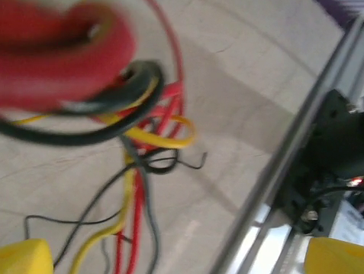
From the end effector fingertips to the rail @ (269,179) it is 23.4 centimetres.
